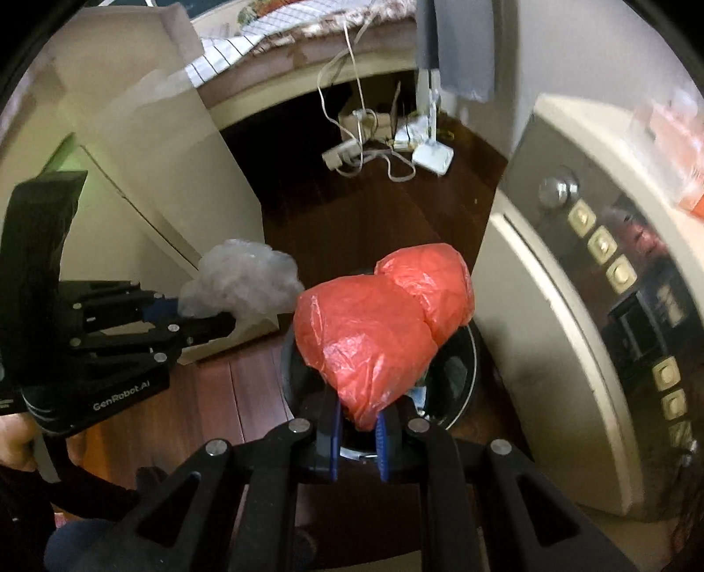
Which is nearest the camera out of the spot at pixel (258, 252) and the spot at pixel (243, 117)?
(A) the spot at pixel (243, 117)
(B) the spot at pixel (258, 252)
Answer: B
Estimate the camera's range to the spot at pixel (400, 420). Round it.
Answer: 3 inches.
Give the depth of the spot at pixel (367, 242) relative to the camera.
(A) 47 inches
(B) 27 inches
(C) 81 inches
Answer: B
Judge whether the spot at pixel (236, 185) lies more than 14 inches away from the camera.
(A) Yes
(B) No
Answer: A
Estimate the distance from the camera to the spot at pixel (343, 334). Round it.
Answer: 4 inches.
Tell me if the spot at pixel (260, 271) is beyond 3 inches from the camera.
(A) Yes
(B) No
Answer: A
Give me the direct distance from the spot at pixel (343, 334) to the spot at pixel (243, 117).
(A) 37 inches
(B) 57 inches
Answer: A
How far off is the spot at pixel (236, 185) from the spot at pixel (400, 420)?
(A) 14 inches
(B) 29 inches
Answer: B
